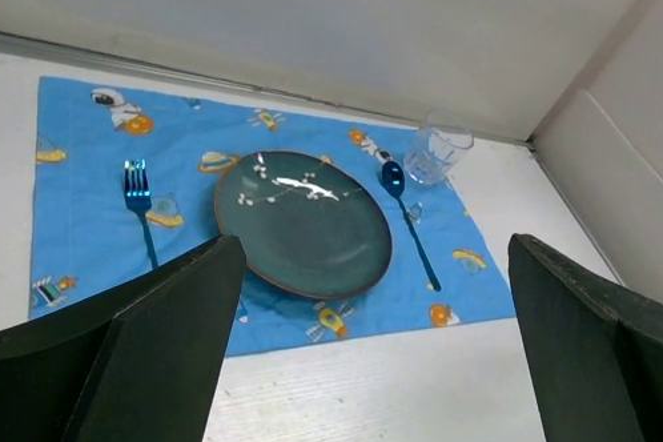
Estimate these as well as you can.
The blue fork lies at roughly 20.7 inches from the camera.
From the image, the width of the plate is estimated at 8.3 inches.
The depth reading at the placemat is 22.3 inches.
